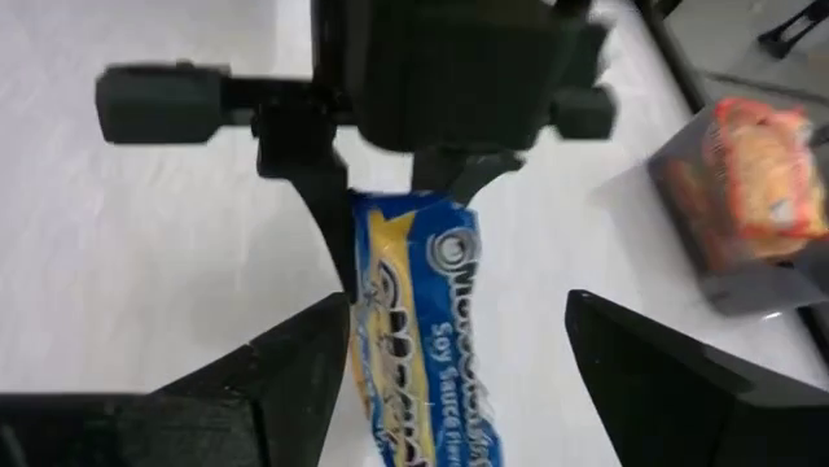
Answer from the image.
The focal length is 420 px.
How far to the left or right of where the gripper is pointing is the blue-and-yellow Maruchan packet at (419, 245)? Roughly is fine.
left by 10 mm
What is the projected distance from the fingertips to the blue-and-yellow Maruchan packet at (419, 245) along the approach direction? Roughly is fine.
around 16 mm
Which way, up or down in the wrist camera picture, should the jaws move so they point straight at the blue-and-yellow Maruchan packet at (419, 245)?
up
